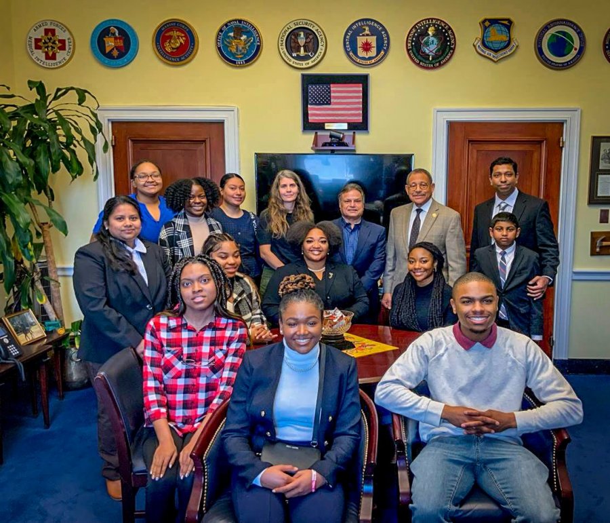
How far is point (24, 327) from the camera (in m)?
3.547
